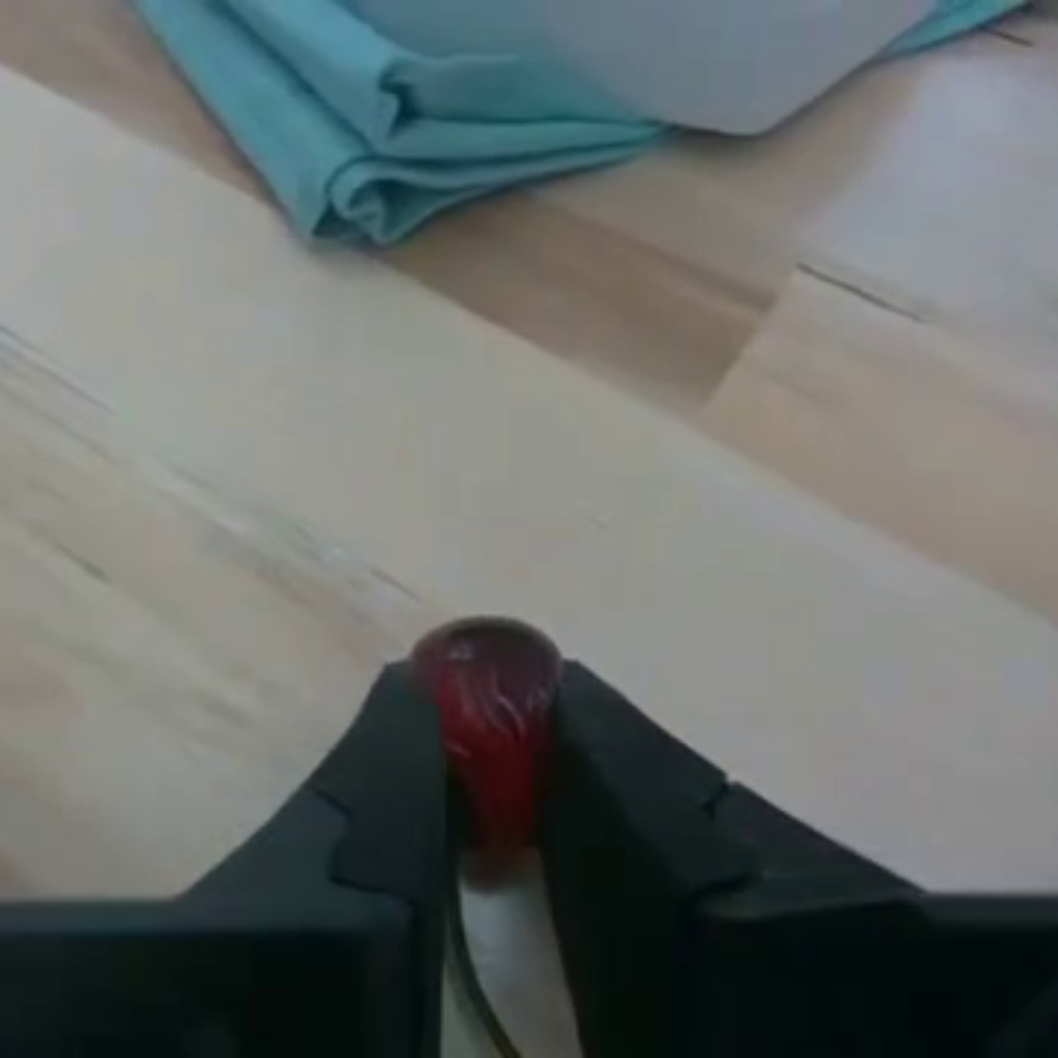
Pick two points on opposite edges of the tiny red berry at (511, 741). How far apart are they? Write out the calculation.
Actual span: about 2.2 cm
Edge pixels: (472, 617), (536, 822)
Span in pixels = sqrt((536 - 472)^2 + (822 - 617)^2) = 215 px
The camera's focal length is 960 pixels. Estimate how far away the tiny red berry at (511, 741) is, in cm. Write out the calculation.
Depth = focal length * actual span / span in pixels = 960 * 2.2 / 215 = 9.8 cm
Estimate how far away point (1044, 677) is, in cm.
11.7
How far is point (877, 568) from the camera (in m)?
0.124
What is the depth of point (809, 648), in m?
0.119
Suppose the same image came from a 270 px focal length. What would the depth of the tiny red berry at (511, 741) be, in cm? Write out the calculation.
Depth = focal length * actual span / span in pixels = 270 * 2.2 / 215 = 2.8 cm
